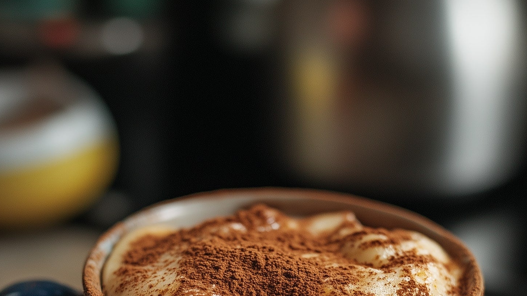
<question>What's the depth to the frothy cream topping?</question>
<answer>28.4cm</answer>
